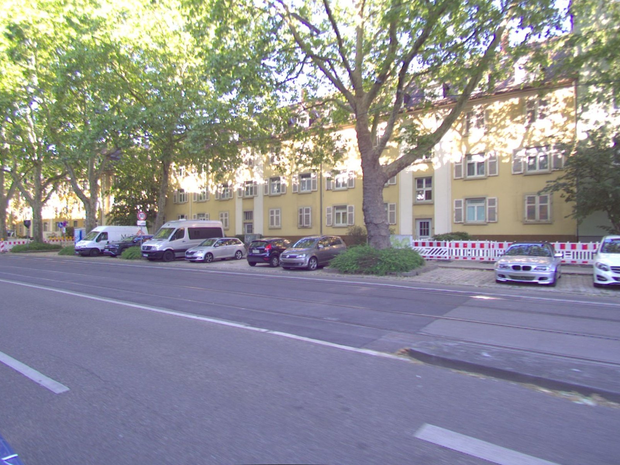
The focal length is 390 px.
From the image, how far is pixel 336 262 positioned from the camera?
664 inches

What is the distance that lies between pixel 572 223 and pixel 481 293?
17.7m

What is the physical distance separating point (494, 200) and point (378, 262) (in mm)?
13775

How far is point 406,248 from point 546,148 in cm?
1232

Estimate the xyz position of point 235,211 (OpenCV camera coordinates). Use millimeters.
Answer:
(-7487, -2017, 38214)

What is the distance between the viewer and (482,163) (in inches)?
1042

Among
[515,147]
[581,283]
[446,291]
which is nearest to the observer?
[446,291]

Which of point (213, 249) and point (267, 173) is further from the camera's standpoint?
point (267, 173)

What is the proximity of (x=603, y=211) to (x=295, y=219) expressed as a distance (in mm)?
21139

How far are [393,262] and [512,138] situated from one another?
15.2 m

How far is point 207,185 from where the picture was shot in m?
40.7

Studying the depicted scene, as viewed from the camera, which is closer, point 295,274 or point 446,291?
point 446,291

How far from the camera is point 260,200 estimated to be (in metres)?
36.5

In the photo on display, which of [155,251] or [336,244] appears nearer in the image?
[336,244]

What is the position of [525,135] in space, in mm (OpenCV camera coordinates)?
(13228, -5836, 24761)

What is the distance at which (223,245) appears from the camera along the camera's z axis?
2373cm

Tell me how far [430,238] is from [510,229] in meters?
4.86

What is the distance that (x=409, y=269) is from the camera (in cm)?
1555

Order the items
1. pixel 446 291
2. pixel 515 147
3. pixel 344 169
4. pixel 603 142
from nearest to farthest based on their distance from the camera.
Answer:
pixel 446 291 → pixel 603 142 → pixel 515 147 → pixel 344 169

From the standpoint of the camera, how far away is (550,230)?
24004 mm

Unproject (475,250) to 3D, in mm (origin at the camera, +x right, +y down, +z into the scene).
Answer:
(8420, 875, 20450)

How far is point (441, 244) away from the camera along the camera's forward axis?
21.2m

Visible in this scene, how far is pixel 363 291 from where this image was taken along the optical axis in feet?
32.6
